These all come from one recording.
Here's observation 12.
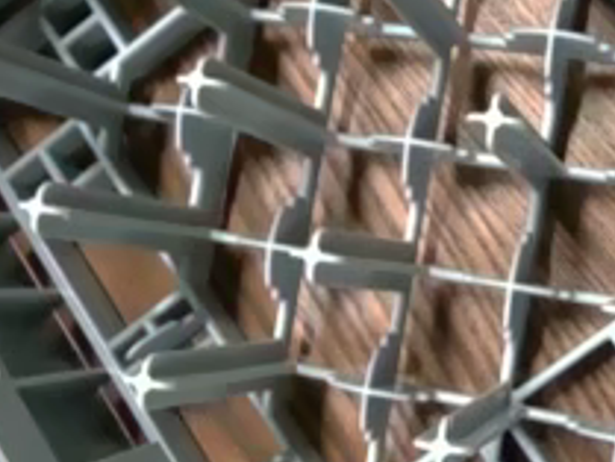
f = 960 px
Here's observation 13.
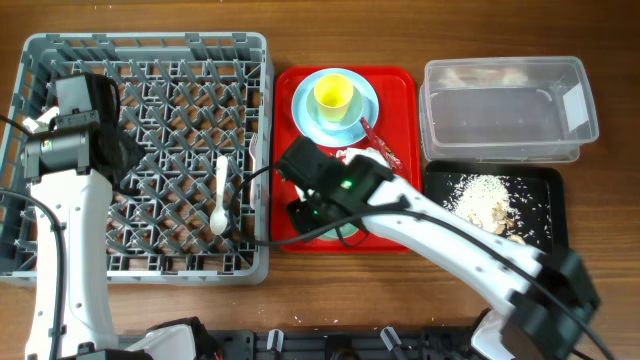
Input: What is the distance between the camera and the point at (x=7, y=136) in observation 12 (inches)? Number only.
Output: 14.2
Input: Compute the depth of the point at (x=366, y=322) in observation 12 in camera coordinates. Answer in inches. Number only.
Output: 12.2
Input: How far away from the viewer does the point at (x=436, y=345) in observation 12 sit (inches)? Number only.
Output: 12.0
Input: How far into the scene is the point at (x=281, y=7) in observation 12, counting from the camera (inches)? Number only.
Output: 12.6
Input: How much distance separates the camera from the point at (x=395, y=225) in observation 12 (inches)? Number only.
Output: 12.3
